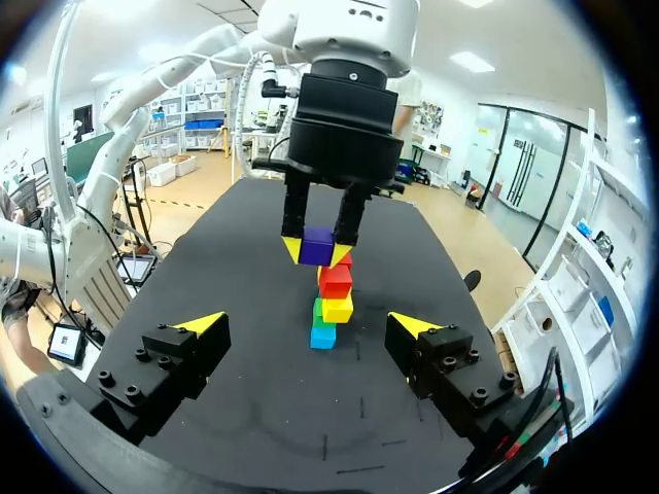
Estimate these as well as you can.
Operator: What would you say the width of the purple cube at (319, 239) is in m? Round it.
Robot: 0.03 metres.
